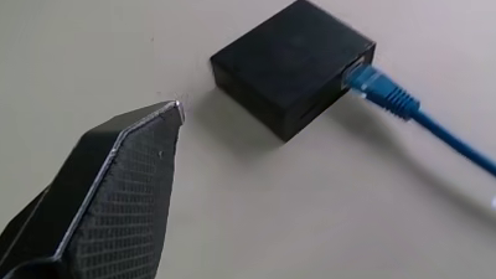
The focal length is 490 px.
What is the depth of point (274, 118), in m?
0.193
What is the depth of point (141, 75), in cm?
22.2
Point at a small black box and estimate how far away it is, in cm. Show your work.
Position in the image: (283, 67)
Opposite edges: (245, 107), (334, 19)
Size in pixels = √((334 - 245)² + (107 - 19)²) = 125 px
Physical size ≈ 5.6 cm
Depth = focal length × physical size / size in pixels = 490 × 5.6 / 125 = 22.0 cm
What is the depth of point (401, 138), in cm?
19.7
